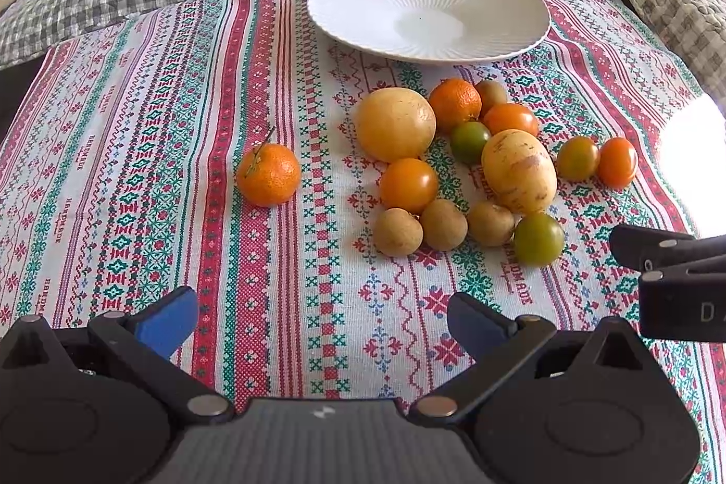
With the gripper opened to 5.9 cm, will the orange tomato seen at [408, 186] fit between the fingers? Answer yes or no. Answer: yes
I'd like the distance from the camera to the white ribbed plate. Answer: 33.2 cm
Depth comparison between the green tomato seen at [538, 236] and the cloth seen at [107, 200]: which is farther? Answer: the cloth
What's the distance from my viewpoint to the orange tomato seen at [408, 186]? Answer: 20.7 cm
